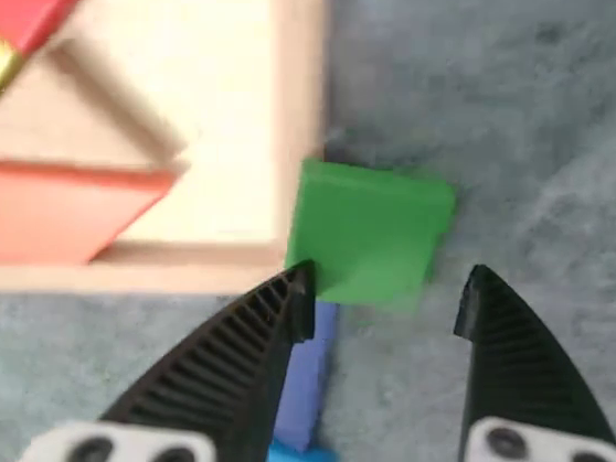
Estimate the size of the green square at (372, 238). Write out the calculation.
Real size ≈ 3.6 cm
Opposite edges: (293, 224), (434, 250)
Size in the image = √((434 - 293)² + (250 - 224)²) = 143 px
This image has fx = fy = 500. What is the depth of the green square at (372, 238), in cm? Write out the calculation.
Depth = focal length × real size / size in the image = 500 × 3.6 / 143 = 12.6 cm
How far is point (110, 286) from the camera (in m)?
0.142
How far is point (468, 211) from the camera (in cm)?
13.0
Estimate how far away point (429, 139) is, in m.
0.121
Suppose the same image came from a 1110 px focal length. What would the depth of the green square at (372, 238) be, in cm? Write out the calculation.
Depth = focal length × real size / size in the image = 1110 × 3.6 / 143 = 27.9 cm
